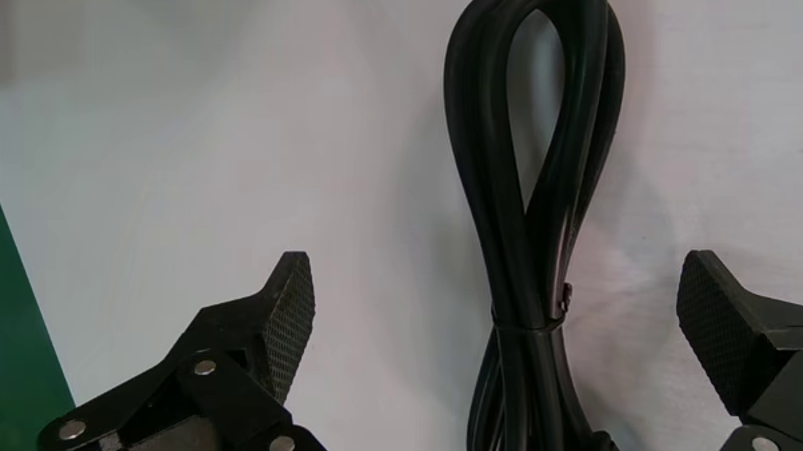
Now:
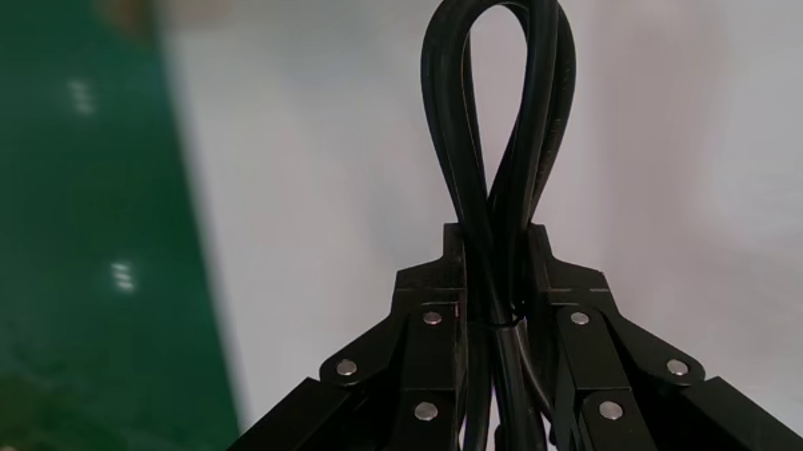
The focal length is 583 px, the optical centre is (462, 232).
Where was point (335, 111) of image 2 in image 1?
[118, 139]
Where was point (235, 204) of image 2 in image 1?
[41, 248]
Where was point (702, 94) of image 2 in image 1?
hidden
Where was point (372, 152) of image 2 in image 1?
[165, 182]
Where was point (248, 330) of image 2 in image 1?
[85, 382]
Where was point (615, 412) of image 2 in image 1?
on the gripper
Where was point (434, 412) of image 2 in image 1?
on the gripper
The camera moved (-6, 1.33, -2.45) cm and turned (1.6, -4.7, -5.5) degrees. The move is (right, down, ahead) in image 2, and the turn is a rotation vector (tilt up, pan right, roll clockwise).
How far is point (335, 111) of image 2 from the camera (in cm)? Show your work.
Match in image 1: (118, 139)
Lens distortion: small
Without the rotation = (118, 139) rotated by (-1.6, 4.7, 5.5) degrees = (190, 130)
Shift in x = 190 − 335 = -145 px
Pixels from centre = 190 − 462 = -272 px
Depth = (focal length × move right − pixels from centre × move ahead) / shift = (583 × (-6) − (-272) × (-2.45)) / (-145) = (-3498 − 666.4) / (-145) = -4164.4 / (-145) = 28.7 cm
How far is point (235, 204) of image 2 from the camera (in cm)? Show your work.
Match in image 1: (41, 248)
Lens distortion: small
Without the rotation = (41, 248) rotated by (-1.6, 4.7, 5.5) degrees = (109, 227)
Shift in x = 109 − 235 = -126 px
Pixels from centre = 109 − 462 = -353 px
Depth = (focal length × move right − pixels from centre × move ahead) / shift = (583 × (-6) − (-353) × (-2.45)) / (-126) = (-3498 − 864.85) / (-126) = -4362.85 / (-126) = 34.6 cm
